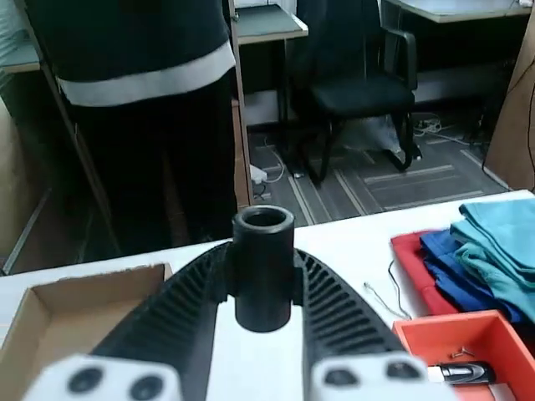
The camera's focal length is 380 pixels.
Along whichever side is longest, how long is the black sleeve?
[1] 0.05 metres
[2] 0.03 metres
[1]
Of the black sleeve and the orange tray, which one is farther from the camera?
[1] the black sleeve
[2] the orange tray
[2]
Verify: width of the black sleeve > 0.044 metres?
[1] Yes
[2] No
[2]
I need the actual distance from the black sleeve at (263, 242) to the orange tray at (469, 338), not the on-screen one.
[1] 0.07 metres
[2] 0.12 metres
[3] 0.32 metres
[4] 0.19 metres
[3]
